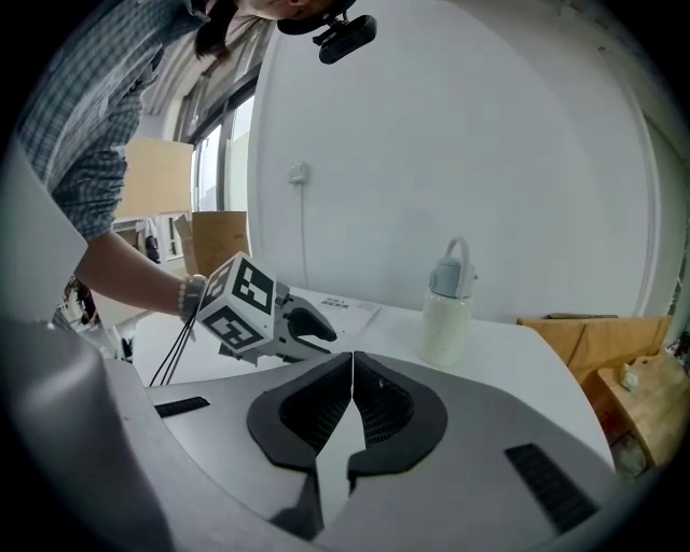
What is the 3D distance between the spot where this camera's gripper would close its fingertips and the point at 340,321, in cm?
30.4

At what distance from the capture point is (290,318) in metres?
0.231

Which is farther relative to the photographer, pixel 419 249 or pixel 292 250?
pixel 292 250

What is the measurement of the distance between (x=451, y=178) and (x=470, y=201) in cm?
9.8

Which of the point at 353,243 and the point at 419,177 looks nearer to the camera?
the point at 419,177

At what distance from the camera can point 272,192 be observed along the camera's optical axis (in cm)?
71.5

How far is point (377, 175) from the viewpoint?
0.526 metres

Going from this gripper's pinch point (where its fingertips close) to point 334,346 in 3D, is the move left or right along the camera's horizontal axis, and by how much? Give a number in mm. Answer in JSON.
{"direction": "left", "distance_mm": 26}

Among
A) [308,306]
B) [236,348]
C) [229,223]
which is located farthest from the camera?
[229,223]

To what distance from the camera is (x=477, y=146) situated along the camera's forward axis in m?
0.371

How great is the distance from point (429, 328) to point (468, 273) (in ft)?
0.354

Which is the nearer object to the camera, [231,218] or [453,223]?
[453,223]

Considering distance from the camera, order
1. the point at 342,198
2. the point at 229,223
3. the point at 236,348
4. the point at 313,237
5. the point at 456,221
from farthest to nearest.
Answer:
the point at 229,223, the point at 313,237, the point at 342,198, the point at 456,221, the point at 236,348

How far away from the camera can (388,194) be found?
1.745 ft

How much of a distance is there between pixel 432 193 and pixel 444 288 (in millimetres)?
407

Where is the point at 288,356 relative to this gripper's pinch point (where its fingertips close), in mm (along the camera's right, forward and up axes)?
(-71, 77, -51)

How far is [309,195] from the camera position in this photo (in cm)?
64.7

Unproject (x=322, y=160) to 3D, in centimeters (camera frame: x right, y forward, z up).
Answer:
(-11.5, 58.4, 46.6)

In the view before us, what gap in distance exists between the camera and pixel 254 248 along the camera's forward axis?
2.733 feet

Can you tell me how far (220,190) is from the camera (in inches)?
51.00

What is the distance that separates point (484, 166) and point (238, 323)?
71.8 cm

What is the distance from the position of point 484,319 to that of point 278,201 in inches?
40.22

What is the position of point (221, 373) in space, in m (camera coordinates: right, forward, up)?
(-0.233, 0.219, -0.181)

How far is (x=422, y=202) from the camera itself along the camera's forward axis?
1.629ft

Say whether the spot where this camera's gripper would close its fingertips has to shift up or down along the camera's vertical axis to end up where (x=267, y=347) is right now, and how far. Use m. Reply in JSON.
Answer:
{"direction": "down", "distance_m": 0.032}

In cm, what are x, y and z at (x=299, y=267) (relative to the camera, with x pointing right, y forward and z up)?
(-24.9, 76.3, 2.7)

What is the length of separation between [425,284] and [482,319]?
26.5 cm
